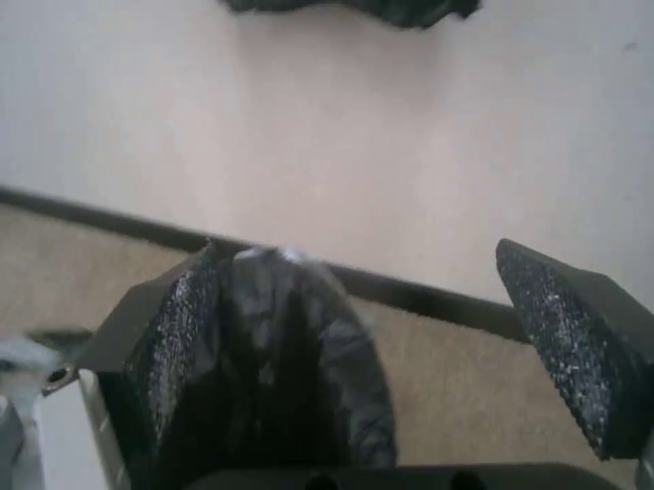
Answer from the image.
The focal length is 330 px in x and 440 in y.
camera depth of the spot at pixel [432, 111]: 439 mm
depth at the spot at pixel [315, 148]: 522 mm
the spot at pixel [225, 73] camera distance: 495 mm
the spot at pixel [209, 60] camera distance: 490 mm
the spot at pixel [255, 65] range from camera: 476 mm
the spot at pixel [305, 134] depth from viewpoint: 513 mm
